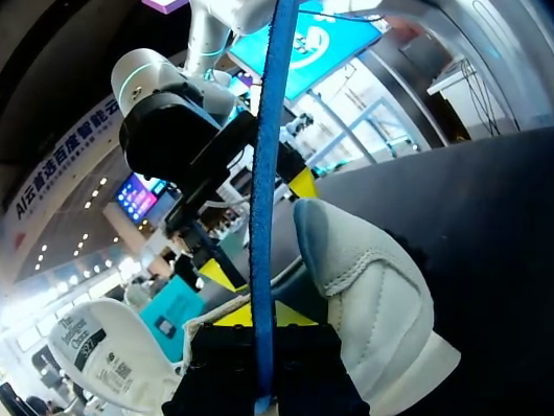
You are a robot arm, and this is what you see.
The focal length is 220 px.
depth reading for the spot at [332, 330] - 0.08m.
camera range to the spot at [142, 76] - 0.19m.
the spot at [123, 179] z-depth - 5.80m.
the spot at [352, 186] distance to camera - 0.52m.
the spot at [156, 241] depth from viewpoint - 5.55m.
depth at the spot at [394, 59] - 1.30m.
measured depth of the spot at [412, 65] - 1.29m.
